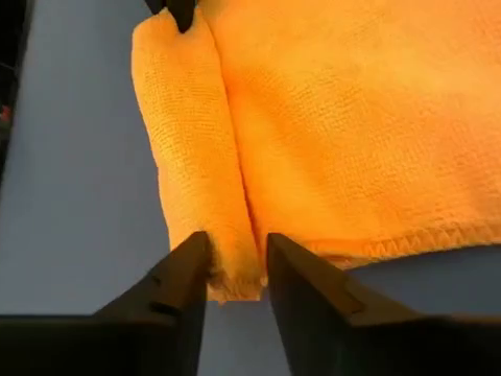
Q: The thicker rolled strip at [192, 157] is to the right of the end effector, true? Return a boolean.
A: False
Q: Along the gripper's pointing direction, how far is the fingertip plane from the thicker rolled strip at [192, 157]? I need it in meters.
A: 0.030 m.
